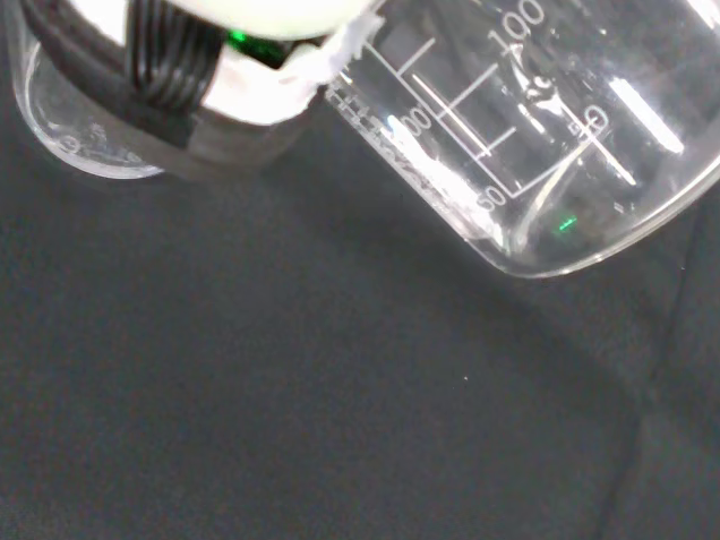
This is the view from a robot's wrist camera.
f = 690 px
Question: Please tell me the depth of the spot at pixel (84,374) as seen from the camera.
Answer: Somewhere near 0.216 meters.

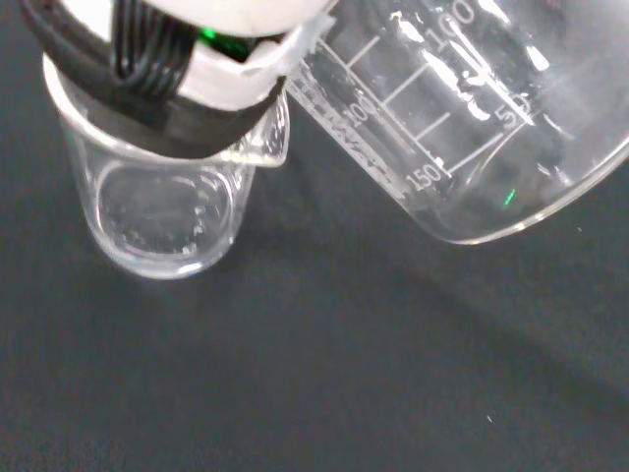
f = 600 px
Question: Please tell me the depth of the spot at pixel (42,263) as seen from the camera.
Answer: Somewhere near 0.241 meters.

